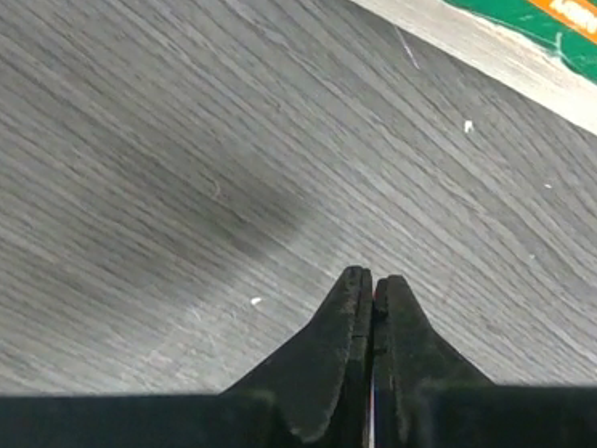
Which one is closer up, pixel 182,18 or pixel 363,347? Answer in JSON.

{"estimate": "pixel 363,347"}

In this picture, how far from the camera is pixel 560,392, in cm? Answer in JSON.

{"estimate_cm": 3.4}

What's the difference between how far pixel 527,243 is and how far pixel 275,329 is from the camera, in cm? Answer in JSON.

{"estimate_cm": 2.9}

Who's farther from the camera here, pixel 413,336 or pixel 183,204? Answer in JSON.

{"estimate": "pixel 183,204"}

